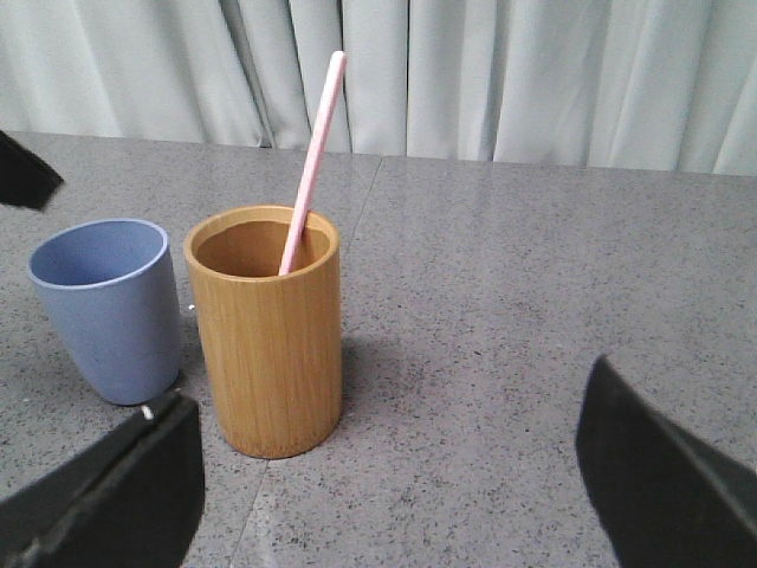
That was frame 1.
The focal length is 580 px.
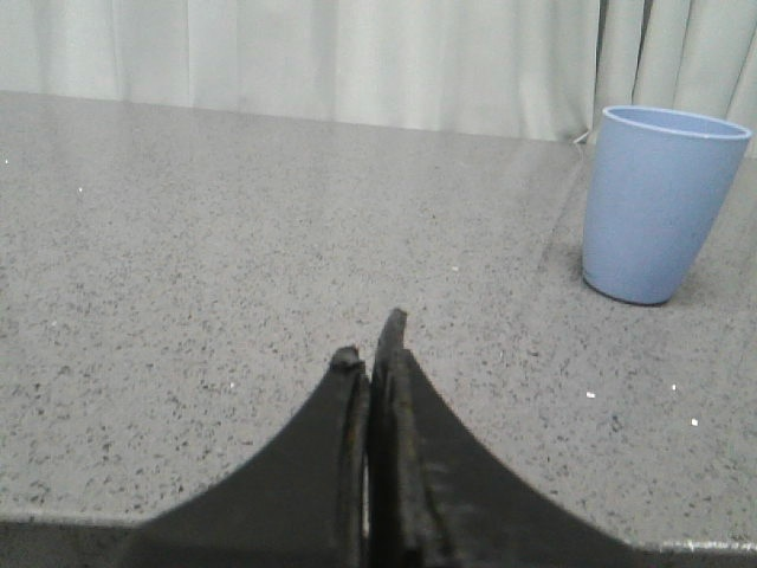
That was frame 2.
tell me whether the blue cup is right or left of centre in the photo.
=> right
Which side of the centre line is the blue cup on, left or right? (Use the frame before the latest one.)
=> left
